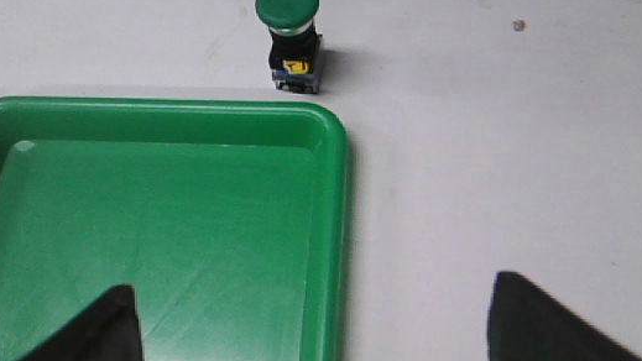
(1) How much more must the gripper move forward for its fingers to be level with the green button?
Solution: Roughly 26.8 cm
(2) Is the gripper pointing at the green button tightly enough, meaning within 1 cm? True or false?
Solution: False
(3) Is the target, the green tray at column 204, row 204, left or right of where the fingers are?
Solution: Left
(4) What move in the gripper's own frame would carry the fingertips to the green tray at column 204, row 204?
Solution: 6.9 cm left, 9.2 cm down, 25.6 cm forward
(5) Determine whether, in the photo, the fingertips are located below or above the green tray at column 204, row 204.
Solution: Below
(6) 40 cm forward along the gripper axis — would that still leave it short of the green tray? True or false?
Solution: False
